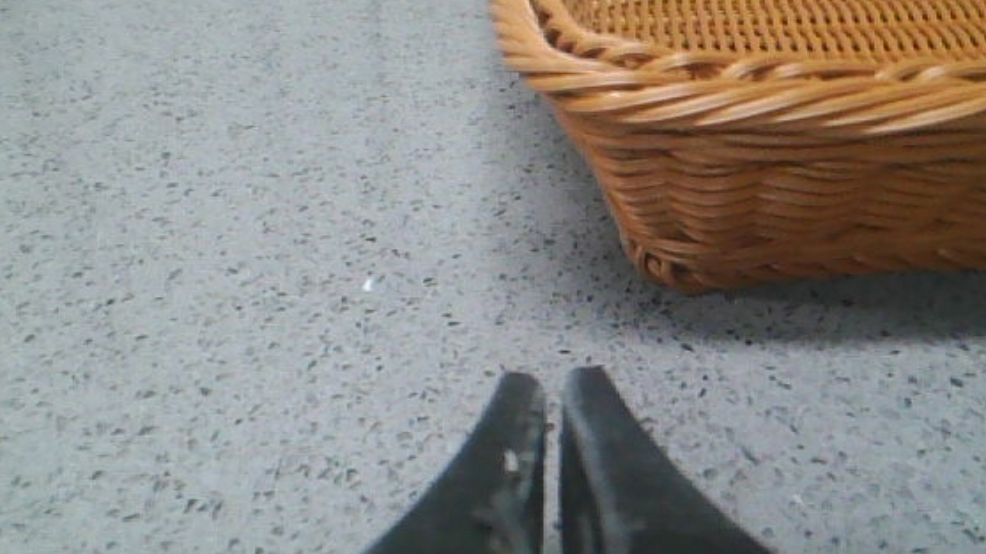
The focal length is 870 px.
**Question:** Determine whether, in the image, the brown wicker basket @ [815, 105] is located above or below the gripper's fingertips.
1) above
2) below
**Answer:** 1

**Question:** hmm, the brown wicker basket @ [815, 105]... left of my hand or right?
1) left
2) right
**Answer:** 2

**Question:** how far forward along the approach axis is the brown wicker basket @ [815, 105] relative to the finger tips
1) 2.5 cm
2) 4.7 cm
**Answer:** 2

